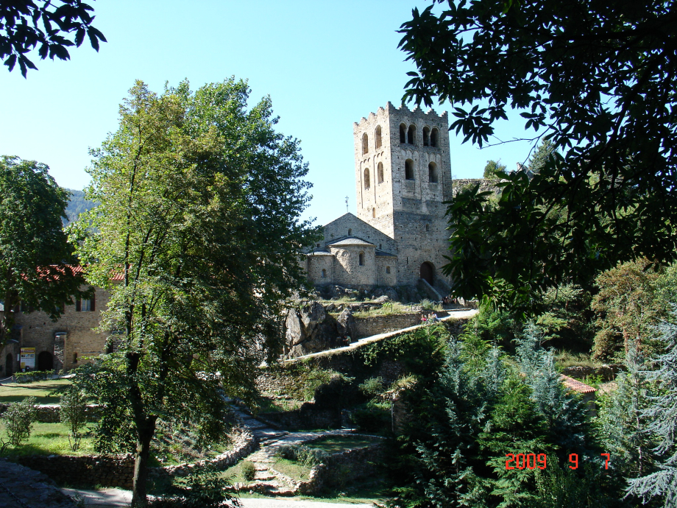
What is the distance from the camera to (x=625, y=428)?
14242 mm

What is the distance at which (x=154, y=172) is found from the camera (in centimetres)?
1095

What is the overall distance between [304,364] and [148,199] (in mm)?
13327

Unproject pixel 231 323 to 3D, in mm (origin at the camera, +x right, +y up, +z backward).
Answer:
(-2254, -1464, -10430)

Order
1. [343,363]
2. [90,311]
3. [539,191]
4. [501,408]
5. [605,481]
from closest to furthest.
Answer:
[539,191] → [501,408] → [605,481] → [343,363] → [90,311]

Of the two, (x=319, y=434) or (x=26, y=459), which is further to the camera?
(x=319, y=434)

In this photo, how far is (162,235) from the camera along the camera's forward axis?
34.4 feet

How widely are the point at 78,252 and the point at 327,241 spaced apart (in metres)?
23.7

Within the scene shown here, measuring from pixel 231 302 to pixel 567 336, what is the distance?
78.5 ft

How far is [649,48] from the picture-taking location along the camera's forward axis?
567 cm

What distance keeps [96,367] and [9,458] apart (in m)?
4.07

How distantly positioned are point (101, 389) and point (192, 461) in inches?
241

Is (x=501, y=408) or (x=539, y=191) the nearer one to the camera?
(x=539, y=191)

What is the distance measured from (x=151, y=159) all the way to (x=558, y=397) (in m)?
11.5

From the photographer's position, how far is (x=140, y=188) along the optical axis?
37.0 ft

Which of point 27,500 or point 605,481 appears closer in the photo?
point 27,500

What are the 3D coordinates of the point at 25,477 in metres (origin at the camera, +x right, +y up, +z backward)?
(-5.65, -4.03, -8.95)

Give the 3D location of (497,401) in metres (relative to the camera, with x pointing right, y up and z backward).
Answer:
(3.55, -3.29, -11.04)

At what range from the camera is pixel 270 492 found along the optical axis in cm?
1280

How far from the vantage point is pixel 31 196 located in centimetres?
2042

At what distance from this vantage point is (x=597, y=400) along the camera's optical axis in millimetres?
18047

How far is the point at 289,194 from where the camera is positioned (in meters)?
20.0

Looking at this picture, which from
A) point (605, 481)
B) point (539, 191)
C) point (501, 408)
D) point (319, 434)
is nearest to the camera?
point (539, 191)
